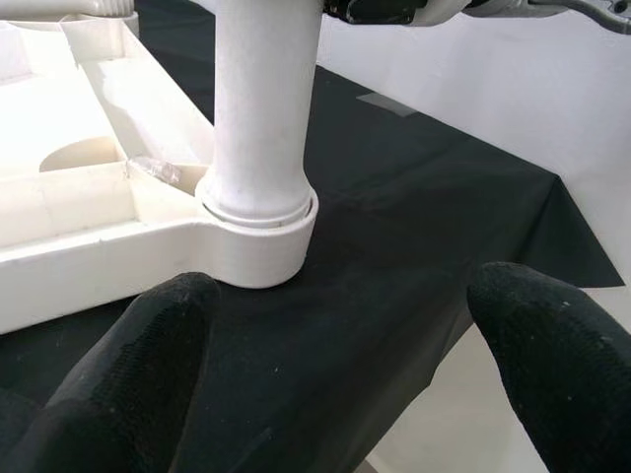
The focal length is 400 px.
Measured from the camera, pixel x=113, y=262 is 154 millimetres away.
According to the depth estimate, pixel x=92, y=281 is 154 millimetres from the camera.
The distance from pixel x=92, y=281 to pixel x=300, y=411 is 94 millimetres.
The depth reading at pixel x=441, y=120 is 409 millimetres.
